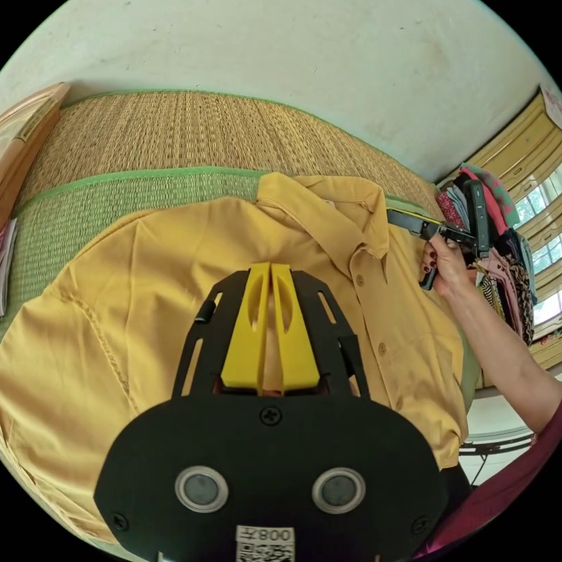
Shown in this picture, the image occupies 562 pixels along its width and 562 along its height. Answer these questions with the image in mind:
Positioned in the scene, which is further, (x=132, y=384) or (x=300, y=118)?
(x=300, y=118)

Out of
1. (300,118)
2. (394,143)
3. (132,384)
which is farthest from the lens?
(394,143)

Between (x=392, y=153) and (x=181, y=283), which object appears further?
(x=392, y=153)

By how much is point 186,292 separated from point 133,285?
0.045 m

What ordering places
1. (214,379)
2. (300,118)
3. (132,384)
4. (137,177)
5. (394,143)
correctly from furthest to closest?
(394,143)
(300,118)
(137,177)
(132,384)
(214,379)

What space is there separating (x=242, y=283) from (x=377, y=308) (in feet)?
0.715

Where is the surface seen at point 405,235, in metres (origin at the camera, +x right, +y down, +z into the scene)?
(0.279, -0.098, 0.370)

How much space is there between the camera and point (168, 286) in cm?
13.9

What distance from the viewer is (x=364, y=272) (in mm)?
258

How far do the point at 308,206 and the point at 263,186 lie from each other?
0.190ft

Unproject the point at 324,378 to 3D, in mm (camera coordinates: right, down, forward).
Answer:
(16, 36, 65)

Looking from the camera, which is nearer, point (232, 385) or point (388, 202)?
point (232, 385)

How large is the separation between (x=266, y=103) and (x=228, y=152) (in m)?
0.255

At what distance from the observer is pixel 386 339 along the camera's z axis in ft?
0.788

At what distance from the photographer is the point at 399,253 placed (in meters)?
0.328

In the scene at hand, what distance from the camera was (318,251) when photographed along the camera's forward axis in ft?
0.742

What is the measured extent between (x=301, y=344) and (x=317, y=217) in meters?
0.172

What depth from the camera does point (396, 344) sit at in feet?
0.814

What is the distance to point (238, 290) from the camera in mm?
99

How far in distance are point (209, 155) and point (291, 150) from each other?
16.0 cm

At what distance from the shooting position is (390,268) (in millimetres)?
296

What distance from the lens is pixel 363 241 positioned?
0.773 feet

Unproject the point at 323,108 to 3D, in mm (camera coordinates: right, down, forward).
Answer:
(128, -485, 400)
